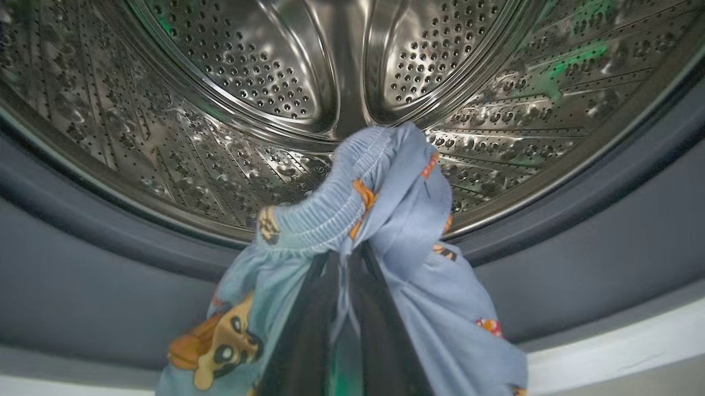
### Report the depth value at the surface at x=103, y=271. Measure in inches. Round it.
5 inches.

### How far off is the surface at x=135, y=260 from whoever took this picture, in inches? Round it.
That's 5 inches.

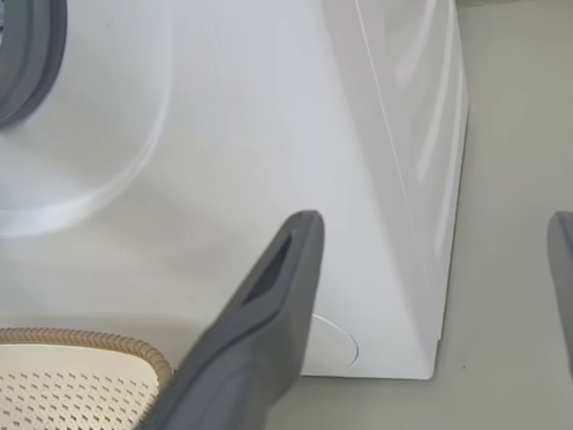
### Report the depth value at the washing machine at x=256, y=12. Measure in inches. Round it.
10 inches.

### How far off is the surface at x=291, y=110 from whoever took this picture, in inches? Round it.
That's 11 inches.

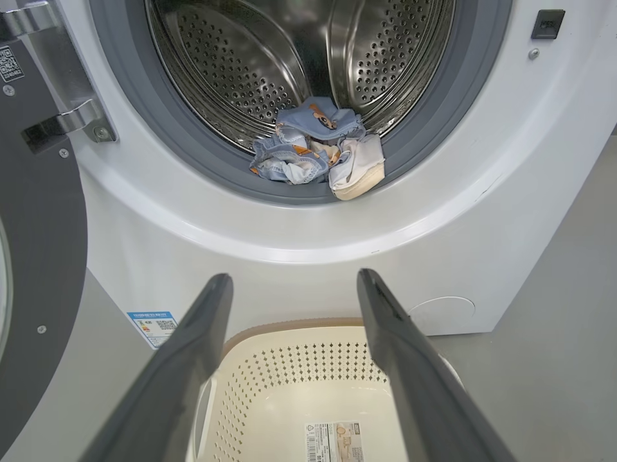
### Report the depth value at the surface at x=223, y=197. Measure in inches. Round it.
13 inches.

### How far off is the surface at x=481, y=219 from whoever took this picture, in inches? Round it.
That's 13 inches.

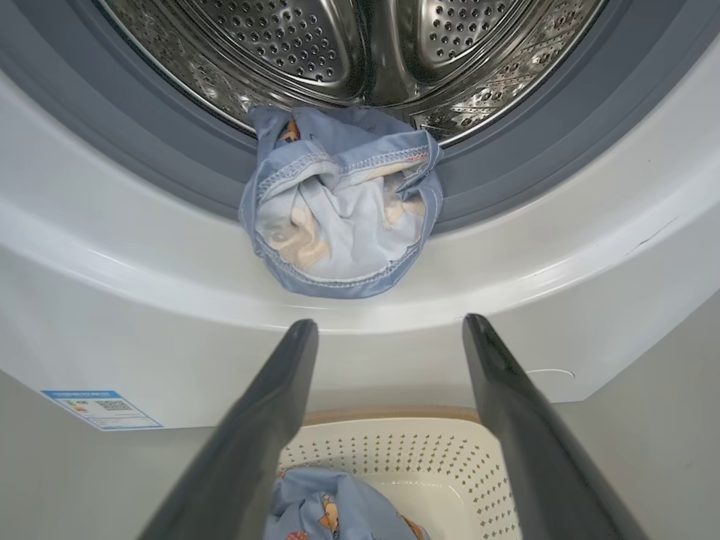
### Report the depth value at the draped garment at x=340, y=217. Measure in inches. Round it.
7 inches.

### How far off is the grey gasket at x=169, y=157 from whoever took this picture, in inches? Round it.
That's 7 inches.

